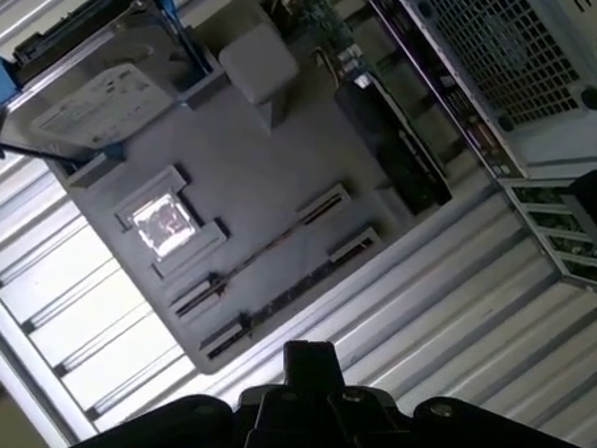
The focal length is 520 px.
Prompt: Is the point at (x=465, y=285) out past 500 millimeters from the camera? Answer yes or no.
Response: no

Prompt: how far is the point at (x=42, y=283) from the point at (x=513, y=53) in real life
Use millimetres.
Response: roughly 338 millimeters

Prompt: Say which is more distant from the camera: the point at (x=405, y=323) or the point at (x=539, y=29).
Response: the point at (x=405, y=323)

